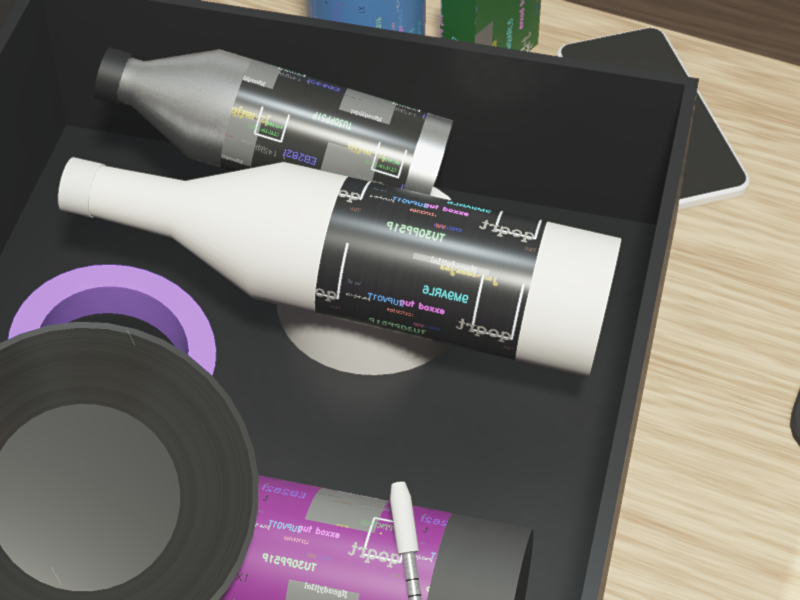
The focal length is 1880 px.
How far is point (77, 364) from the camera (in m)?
0.904
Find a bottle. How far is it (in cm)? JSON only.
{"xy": [375, 255], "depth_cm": 97.9}
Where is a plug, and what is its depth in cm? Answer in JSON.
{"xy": [406, 536], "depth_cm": 88.3}
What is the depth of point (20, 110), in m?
1.126
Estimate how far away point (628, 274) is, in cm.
112.5
